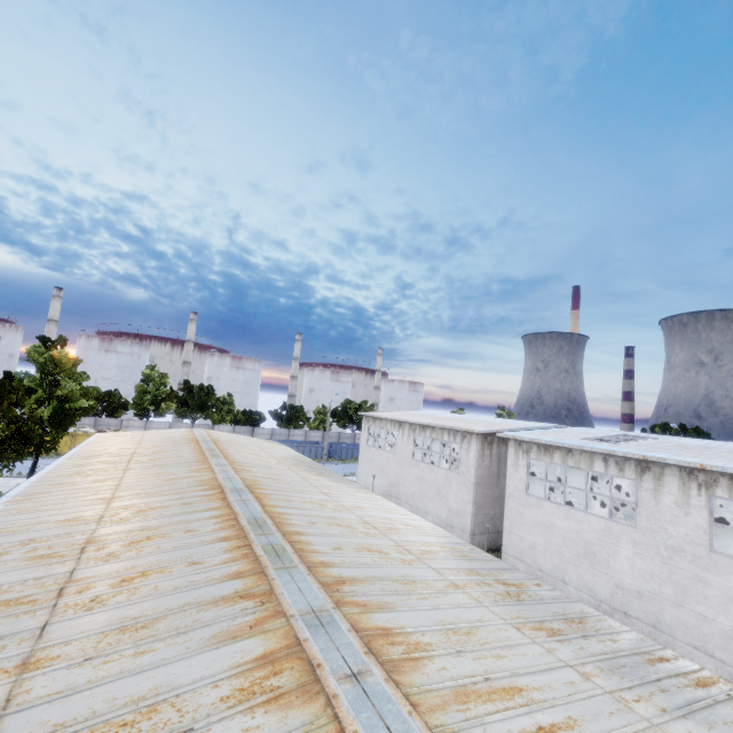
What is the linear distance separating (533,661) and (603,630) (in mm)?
2777

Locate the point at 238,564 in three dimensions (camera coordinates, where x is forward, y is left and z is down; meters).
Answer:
(7.17, 2.50, 3.86)

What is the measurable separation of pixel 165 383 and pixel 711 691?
195 feet

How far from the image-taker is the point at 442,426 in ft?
88.7

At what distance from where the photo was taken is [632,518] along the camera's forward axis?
91.6 ft

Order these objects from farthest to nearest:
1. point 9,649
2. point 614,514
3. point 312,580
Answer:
point 614,514
point 312,580
point 9,649

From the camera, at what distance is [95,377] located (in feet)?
238

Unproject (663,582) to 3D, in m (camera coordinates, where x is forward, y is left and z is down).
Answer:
(14.73, -11.94, 8.67)

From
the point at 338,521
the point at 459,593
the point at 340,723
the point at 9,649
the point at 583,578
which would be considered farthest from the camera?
the point at 583,578

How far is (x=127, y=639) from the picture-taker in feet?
16.6

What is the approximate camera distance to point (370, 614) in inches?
233

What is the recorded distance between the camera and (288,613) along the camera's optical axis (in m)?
5.62

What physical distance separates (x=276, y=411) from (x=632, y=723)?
6191 centimetres

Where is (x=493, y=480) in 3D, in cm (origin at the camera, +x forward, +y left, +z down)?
(2505, -865, 779)

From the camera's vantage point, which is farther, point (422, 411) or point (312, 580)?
point (422, 411)

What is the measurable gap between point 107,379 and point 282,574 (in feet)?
273

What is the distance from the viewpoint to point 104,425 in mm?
48469

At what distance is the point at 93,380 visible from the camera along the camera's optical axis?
72.2 metres

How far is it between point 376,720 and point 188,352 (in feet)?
281

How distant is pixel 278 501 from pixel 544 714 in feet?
29.4

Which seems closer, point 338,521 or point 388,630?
point 388,630

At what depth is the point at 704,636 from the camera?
44.1 feet

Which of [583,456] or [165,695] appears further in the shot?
[583,456]
